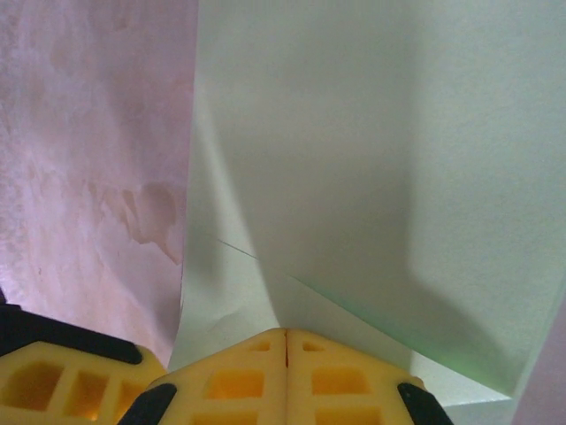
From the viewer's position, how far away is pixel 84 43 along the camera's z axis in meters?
0.160

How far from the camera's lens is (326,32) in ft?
0.262

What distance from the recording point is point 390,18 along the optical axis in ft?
0.230

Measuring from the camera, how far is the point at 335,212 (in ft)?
0.269

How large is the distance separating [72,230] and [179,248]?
10.4 cm

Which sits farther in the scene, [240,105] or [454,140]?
[240,105]

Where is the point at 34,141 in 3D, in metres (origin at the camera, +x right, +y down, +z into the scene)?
(-0.159, -0.048, 0.219)

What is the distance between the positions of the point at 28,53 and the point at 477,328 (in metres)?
0.269

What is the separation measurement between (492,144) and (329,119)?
0.035 meters

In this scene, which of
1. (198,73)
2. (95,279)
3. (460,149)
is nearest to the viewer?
(460,149)

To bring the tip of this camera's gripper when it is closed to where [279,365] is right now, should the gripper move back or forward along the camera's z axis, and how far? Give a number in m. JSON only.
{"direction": "back", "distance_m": 0.023}

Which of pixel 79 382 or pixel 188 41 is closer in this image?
pixel 79 382

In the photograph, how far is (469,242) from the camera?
0.065m

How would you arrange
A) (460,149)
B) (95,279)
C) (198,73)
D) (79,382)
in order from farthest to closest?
(95,279) > (198,73) > (79,382) > (460,149)

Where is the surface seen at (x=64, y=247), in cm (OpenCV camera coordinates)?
(-12.8, 1.8, 20.2)

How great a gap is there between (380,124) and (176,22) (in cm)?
8.3

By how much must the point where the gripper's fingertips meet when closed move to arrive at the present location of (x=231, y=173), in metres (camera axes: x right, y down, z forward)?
(-0.016, -0.048, 0.011)

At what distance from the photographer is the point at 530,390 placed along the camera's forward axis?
0.061 m

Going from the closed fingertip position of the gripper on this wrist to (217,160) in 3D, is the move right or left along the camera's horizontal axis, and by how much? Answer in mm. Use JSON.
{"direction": "left", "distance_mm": 21}

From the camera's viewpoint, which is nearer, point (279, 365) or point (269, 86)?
point (279, 365)

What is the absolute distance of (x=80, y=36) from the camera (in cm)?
16.3

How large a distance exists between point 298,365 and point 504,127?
5.8 cm

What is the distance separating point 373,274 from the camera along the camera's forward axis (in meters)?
0.078

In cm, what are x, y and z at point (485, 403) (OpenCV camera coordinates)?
(3.8, 3.6, 6.5)

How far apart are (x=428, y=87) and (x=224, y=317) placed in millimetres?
87

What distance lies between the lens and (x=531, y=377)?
60mm

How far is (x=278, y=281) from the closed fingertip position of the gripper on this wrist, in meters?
0.018
